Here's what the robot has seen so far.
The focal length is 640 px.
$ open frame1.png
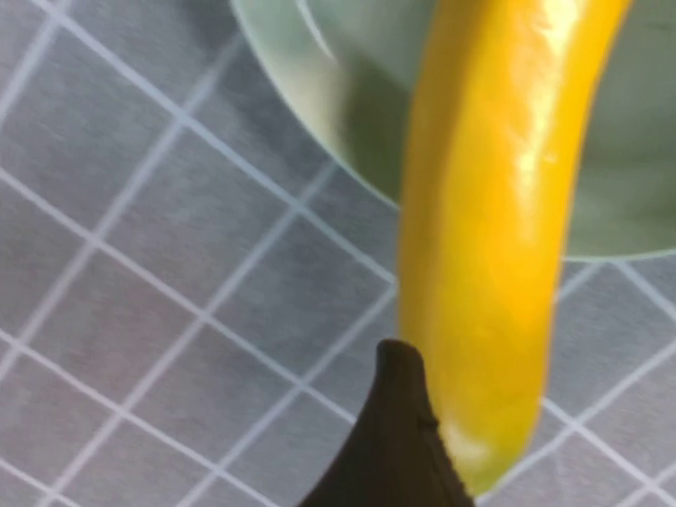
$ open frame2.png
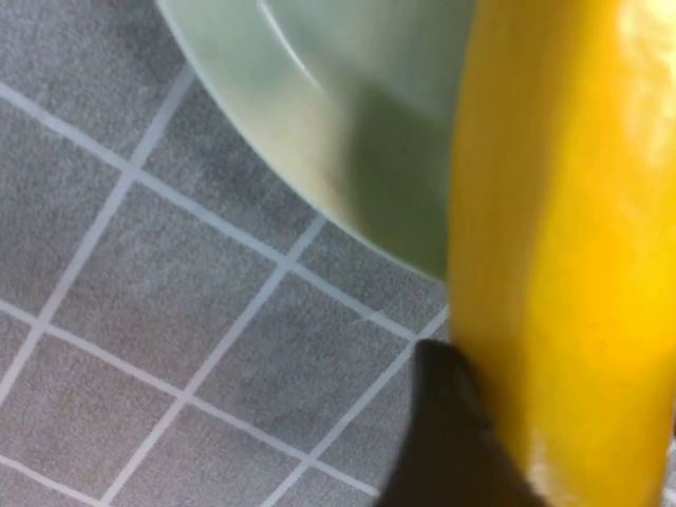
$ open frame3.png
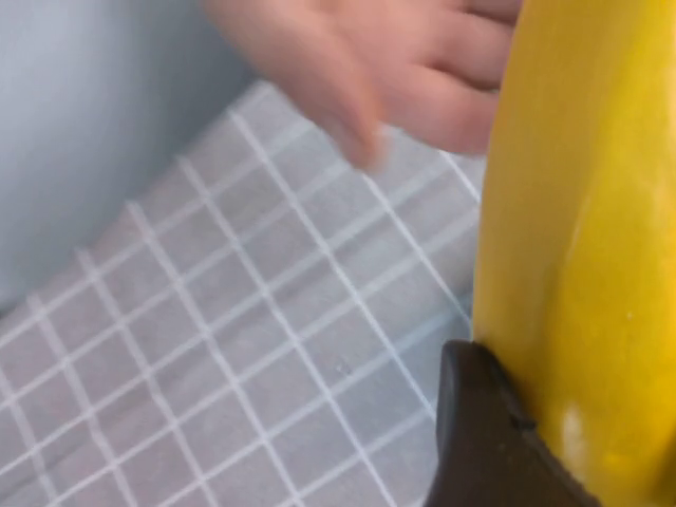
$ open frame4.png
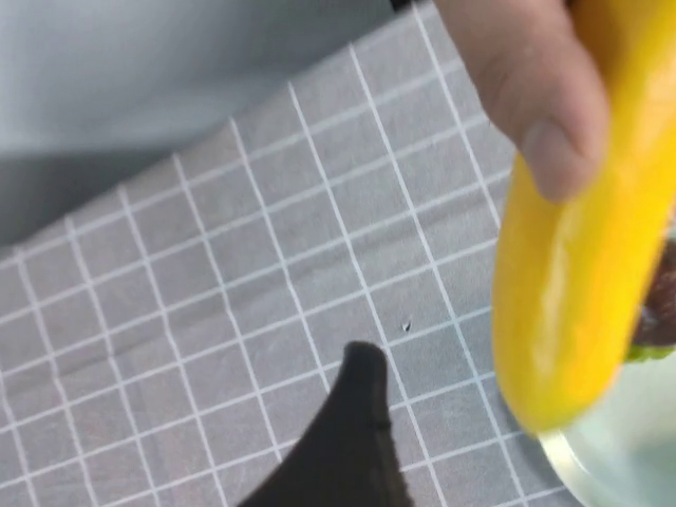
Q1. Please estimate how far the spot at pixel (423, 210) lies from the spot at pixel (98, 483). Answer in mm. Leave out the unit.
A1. 312

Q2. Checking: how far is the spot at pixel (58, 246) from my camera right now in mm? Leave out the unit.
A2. 505

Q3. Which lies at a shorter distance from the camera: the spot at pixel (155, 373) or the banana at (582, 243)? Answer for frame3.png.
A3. banana at (582, 243)

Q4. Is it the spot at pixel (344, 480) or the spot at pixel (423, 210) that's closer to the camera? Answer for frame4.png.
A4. spot at pixel (344, 480)

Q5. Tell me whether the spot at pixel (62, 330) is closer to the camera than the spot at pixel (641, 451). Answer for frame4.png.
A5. no

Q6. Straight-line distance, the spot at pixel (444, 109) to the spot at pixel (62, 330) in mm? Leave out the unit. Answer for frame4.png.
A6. 330

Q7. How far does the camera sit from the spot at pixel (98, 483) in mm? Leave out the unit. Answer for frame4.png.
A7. 482

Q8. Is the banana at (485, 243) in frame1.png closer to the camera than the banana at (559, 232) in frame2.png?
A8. no

